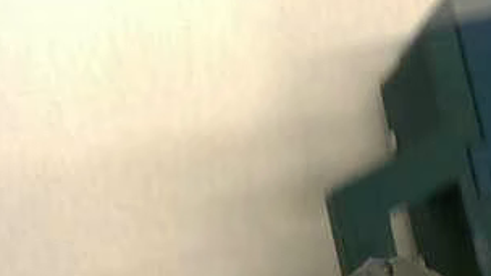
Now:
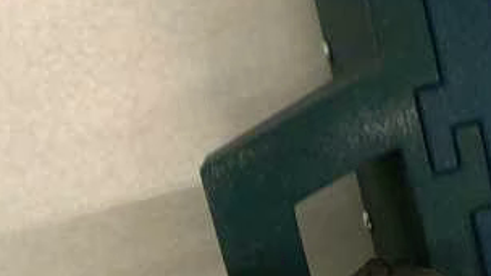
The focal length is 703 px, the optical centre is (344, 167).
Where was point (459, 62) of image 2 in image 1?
out of view
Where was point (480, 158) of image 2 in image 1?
out of view
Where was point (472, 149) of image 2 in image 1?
out of view
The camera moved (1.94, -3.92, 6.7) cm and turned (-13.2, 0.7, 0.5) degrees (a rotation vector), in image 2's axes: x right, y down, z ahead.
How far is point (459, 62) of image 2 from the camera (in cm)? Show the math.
Same point in image 1: out of view, so can't triangulate
Depth by eye ≈ 13.1 cm
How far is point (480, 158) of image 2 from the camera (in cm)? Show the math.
Same point in image 1: out of view, so can't triangulate
Depth by eye ≈ 13.3 cm
